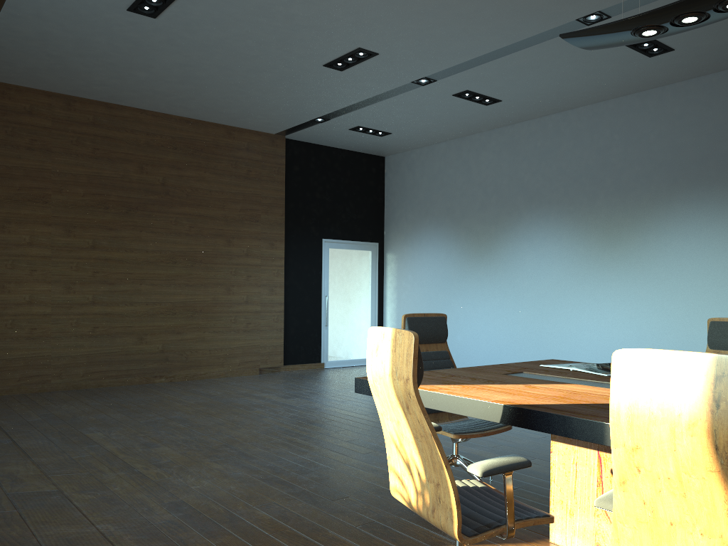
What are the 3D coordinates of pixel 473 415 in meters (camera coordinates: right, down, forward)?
(0.48, 0.49, 2.73)

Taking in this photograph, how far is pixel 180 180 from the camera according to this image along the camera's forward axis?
8827mm

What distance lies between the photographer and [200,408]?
22.3ft

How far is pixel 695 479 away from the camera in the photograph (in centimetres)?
147

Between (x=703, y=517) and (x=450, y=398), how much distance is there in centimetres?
141

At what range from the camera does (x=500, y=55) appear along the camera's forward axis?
649 cm

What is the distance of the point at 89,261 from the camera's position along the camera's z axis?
26.6 ft

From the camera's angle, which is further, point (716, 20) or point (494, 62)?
point (494, 62)

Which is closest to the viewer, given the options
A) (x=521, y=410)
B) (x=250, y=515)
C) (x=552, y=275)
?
(x=521, y=410)

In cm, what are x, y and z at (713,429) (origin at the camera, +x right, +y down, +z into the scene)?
(78, 28, 140)

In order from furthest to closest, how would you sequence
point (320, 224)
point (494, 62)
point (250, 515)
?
point (320, 224) → point (494, 62) → point (250, 515)

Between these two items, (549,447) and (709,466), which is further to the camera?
(549,447)

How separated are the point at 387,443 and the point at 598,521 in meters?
1.17

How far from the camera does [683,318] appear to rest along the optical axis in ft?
23.5

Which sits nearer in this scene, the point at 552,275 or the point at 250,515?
the point at 250,515

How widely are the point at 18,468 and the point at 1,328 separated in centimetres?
369

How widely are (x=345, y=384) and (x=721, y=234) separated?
16.1ft

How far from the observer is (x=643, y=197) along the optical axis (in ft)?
24.7

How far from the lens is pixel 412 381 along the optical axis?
217 cm

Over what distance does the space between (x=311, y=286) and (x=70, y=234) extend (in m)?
3.76

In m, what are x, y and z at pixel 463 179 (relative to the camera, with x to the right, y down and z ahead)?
(1.54, -1.91, 9.81)

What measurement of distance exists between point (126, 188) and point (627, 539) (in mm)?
8017

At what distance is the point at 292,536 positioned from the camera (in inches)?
127
